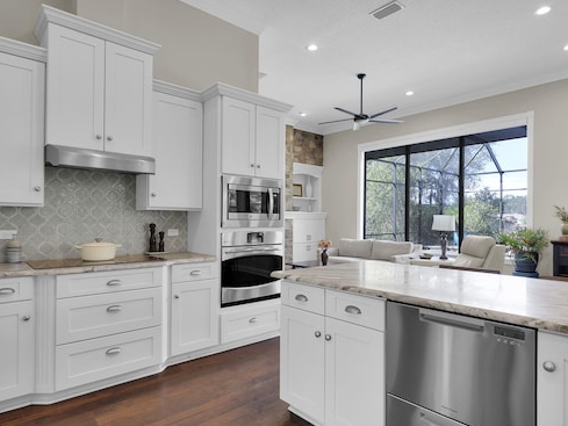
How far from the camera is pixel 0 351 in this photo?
2.20m

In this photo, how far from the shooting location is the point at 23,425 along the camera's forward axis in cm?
211

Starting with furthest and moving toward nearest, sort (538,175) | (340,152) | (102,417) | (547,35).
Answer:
(340,152) → (538,175) → (547,35) → (102,417)

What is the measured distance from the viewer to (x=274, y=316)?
12.1 feet

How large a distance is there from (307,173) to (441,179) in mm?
2809

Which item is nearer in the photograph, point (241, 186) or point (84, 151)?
point (84, 151)

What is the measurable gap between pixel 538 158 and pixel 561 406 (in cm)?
518

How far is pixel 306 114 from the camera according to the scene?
7.30 metres

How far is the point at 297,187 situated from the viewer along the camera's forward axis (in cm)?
824

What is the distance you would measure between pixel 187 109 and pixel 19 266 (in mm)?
1845

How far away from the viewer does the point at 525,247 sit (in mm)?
5074

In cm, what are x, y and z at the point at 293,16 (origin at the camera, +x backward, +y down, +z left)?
(-381, -203, -10)

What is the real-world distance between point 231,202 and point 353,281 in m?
1.72

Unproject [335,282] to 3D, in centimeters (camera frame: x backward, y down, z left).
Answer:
(-189, 37, -27)

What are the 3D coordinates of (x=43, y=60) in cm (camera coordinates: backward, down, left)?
(-258, -107, 169)

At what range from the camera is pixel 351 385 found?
5.92 feet

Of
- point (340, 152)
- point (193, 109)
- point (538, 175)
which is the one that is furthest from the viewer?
point (340, 152)

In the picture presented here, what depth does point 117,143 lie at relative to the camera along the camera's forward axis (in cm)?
282

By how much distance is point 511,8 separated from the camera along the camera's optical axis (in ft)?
11.9

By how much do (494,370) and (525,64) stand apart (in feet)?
16.4

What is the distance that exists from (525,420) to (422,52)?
14.4 ft

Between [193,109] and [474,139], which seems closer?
[193,109]

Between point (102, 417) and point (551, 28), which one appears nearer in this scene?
point (102, 417)
